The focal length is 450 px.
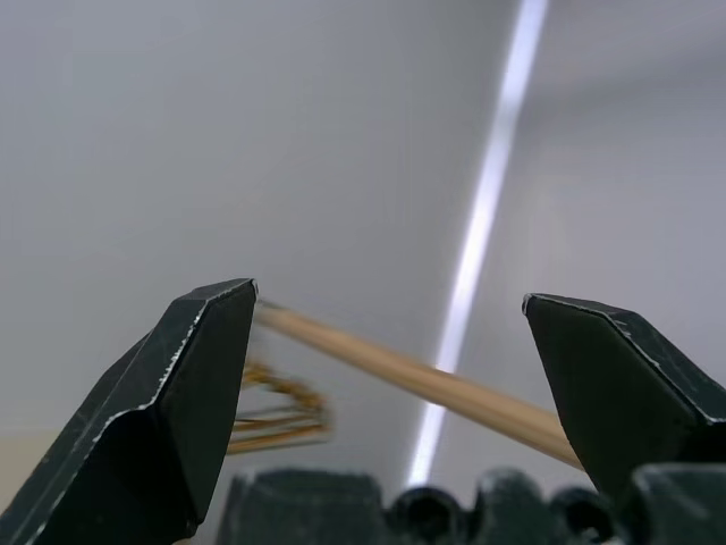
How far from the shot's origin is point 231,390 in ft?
0.275

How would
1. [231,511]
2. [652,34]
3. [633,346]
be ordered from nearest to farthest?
[231,511] < [633,346] < [652,34]

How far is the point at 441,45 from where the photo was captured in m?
0.840

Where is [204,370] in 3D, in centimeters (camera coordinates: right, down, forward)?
(-2.4, 1.6, 7.0)

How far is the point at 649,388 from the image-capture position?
6.6 cm

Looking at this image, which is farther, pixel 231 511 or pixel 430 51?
pixel 430 51

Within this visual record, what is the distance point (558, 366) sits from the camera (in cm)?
9.1

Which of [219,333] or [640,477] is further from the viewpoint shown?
[219,333]

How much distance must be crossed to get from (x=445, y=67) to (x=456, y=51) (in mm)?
42

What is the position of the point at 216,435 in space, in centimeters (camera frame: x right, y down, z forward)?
(-2.4, 2.8, 7.4)

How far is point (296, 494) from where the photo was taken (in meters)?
0.051

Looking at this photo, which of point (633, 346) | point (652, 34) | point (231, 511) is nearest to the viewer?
point (231, 511)

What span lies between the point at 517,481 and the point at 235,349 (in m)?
0.055

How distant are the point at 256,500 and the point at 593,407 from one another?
0.060 metres

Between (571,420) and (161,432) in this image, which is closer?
(161,432)

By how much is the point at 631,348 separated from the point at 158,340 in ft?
0.238

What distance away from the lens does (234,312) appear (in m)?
0.086

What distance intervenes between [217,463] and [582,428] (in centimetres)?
6.5

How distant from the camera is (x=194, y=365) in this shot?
67 millimetres

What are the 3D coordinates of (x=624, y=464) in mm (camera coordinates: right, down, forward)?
(42, 31, 71)

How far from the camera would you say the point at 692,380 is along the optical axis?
0.063 m

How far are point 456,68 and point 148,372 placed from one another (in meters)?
0.925

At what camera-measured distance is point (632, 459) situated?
0.227 feet
